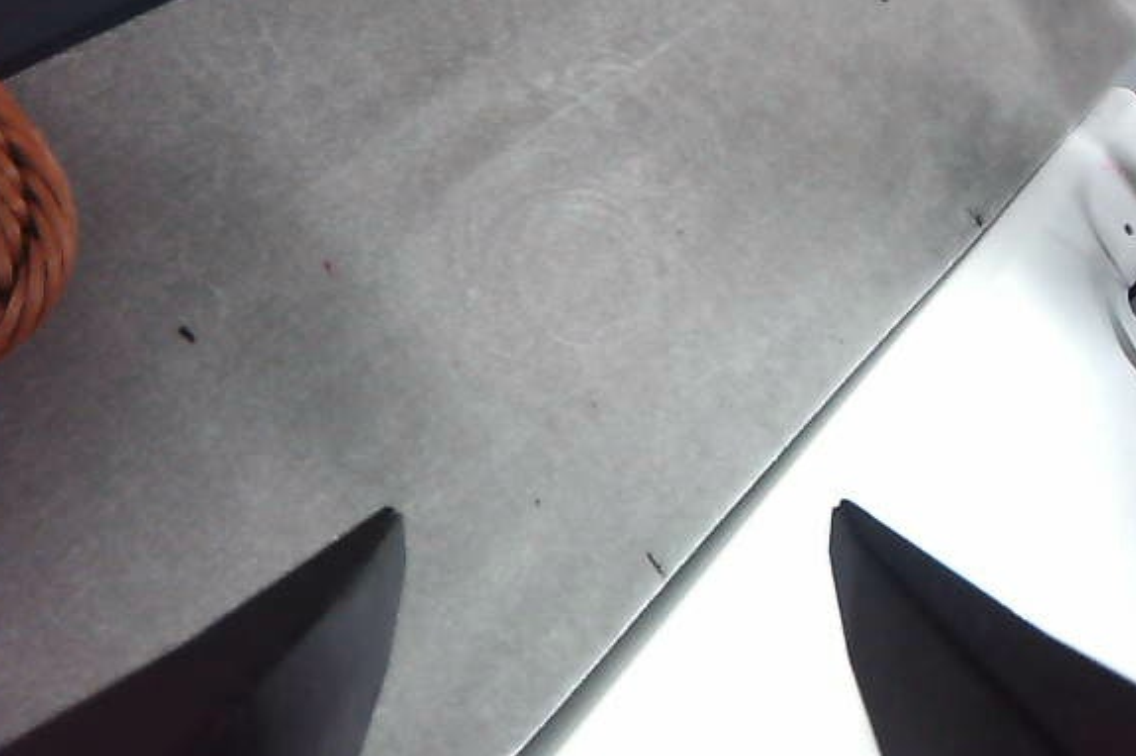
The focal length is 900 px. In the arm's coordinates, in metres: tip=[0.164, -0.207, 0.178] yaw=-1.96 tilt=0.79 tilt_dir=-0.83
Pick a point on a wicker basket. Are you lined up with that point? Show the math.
Wicker basket: pixel (22, 198)
Going straight down, the gripper lands at: (411, 585)
Gap right in the image: about -0.097 m
Gap up in the image: about 0.071 m
Image right, in the arm's axes = (cos(yaw), sin(yaw)) = (cos(-1.96), sin(-1.96)) = (-0.379, -0.925)
Image up, in the arm's axes = (-sin(yaw), cos(yaw)) = (0.925, -0.379)
Move = gap right * image right + gap up * image up = -0.097 * (-0.379, -0.925) + 0.071 * (0.925, -0.379) = (0.102, 0.063) m
New position = tip + move = (0.164, -0.207) + (0.102, 0.063) = (0.266, -0.144) m
Length of the move = sqrt(0.102^2 + 0.063^2) = 0.120 m
Lined up (within 0.02 m)? 0.120 >= 0.02, so no
